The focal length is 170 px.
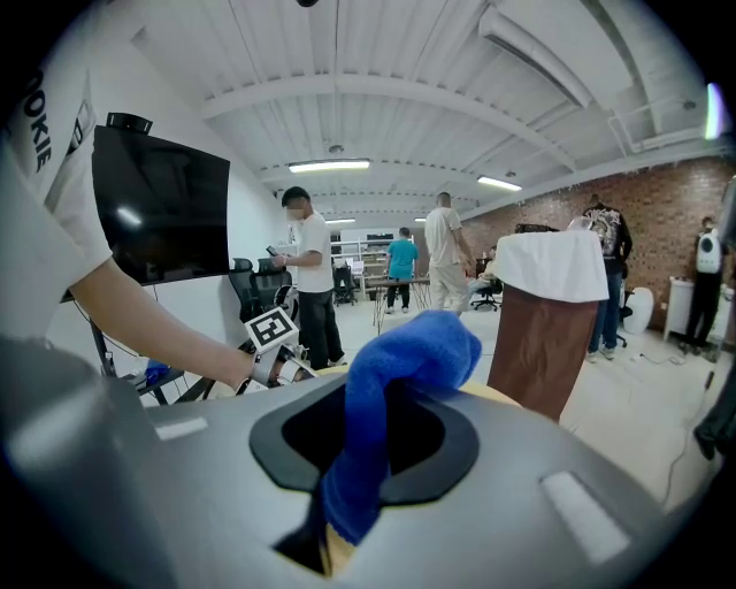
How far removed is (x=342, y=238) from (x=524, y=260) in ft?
15.579

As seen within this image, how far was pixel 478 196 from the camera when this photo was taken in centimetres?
420.1

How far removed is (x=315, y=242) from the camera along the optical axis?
4.249 feet

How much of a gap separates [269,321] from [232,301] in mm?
2222

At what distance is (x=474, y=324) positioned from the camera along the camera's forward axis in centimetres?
243.4

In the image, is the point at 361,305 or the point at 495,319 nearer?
the point at 495,319

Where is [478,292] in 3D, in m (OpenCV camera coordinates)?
(2.217, 0.064, 3.187)

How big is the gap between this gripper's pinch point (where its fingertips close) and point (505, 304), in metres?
0.822

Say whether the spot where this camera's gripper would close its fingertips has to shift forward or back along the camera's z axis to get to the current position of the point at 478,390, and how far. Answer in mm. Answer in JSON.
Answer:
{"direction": "forward", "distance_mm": 197}

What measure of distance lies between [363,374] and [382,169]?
384.0 centimetres

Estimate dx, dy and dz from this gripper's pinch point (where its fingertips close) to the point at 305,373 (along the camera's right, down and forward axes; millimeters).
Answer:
(-79, 59, 105)

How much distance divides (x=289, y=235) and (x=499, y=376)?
4631mm

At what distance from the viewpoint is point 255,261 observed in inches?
99.03

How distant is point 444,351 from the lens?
0.274 feet

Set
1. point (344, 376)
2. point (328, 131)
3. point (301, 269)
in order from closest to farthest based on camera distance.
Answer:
point (344, 376), point (301, 269), point (328, 131)

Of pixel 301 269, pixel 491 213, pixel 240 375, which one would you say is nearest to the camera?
pixel 240 375

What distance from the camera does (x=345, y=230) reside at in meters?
4.808

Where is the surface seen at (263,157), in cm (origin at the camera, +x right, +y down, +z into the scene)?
(-174.2, -218.9, 218.9)

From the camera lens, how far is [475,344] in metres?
0.100

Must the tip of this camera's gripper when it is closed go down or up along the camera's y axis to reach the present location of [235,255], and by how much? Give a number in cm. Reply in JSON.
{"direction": "up", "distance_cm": 50.1}

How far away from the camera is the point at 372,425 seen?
0.252 ft

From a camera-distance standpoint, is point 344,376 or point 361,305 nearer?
point 344,376

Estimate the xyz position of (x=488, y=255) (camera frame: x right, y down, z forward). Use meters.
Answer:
(3.425, -0.973, 4.412)

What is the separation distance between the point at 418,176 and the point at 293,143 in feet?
8.490

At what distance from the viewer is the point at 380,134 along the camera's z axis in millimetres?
2057

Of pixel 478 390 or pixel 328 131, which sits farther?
pixel 328 131

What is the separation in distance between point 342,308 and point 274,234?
2.249m
